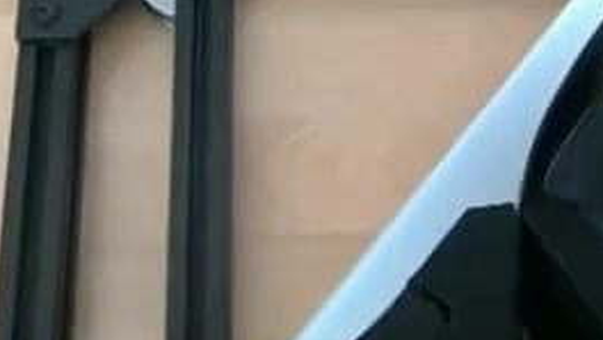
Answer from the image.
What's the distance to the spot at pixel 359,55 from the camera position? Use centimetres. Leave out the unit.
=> 31.3
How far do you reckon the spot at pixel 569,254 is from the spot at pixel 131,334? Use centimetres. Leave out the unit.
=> 22.6
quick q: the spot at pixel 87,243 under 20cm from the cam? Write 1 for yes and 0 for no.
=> 0
